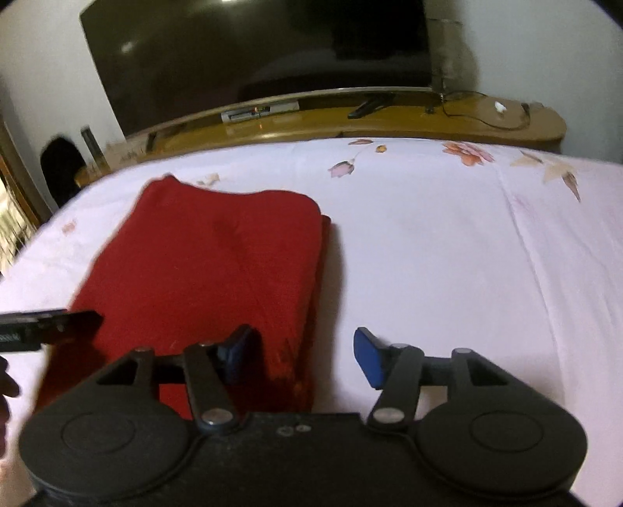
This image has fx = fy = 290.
Question: Between the surface at (483, 294) and the surface at (223, 130), which is further from where the shot was taken?
[A] the surface at (223, 130)
[B] the surface at (483, 294)
Answer: [A]

Question: How far is the surface at (379, 57) located from the surface at (446, 472)?
[A] 1215 mm
[B] 819 mm
[C] 1802 mm
Answer: [B]

Question: Distance of the surface at (379, 57) from the lens?
[A] 953 mm
[B] 591 mm
Answer: [B]

Question: How far is the surface at (446, 472) from where the picture was taken?
[A] 38 mm
[B] 23 mm
[C] 105 mm
[D] 63 mm
Answer: [A]

Question: what's the gap in depth from the surface at (455, 179) to the surface at (400, 134)
[A] 209 mm
[B] 462 mm
[C] 311 mm
Answer: [C]

